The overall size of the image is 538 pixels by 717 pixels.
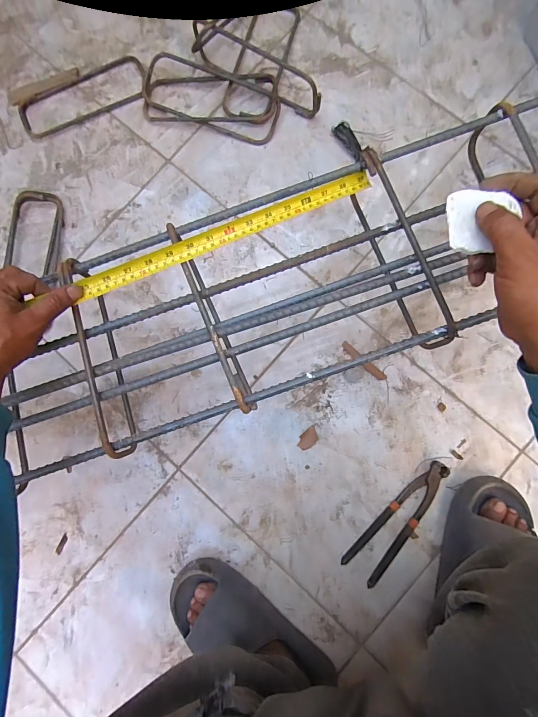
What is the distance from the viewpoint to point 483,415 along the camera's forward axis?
22.18 inches

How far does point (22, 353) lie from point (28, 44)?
30.14 inches

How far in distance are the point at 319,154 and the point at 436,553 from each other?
713 mm

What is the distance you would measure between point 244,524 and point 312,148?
0.68 metres

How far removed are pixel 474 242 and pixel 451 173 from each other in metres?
0.43

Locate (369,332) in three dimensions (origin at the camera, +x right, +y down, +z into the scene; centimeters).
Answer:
(17.3, -4.5, 58.7)

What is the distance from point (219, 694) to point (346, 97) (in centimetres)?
85.7

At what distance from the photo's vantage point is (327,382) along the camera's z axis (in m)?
0.58

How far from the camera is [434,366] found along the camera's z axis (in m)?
0.58

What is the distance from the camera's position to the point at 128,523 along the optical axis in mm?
574

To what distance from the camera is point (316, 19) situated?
25.98 inches

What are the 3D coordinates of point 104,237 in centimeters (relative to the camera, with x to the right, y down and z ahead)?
(-31.0, -22.7, 63.6)

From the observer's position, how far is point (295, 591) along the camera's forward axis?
0.55m

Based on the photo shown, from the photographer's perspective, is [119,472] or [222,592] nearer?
[222,592]

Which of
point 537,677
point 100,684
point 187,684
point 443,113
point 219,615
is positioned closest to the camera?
point 537,677

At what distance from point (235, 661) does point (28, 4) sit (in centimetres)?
121.8

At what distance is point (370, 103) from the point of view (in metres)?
0.63

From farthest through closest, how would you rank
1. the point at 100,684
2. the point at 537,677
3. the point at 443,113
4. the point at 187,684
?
the point at 443,113 > the point at 100,684 > the point at 187,684 > the point at 537,677

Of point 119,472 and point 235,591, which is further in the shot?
point 119,472

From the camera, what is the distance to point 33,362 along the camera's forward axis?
604mm

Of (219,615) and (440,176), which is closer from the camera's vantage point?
(219,615)

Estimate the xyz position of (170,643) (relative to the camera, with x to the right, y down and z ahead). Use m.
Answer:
(-0.160, 0.463, 0.552)

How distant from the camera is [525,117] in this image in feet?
2.08
